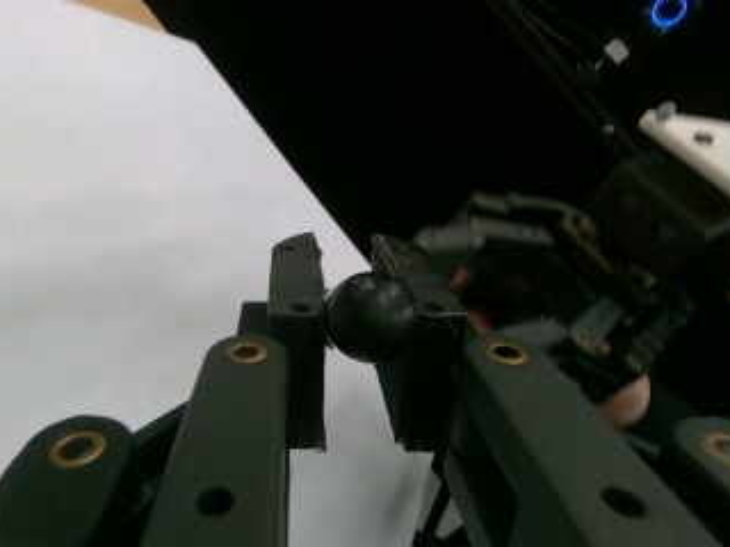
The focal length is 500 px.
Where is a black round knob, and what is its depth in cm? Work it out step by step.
Pixel: (368, 315)
Edges: (327, 306), (416, 328)
Size in the image = √((416 - 327)² + (328 - 306)²) = 92 px
Real size ≈ 1.5 cm
Depth = focal length × real size / size in the image = 500 × 1.5 / 92 = 8.2 cm
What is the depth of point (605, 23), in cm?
100.9
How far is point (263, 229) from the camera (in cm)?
42.7
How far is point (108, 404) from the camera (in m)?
0.221
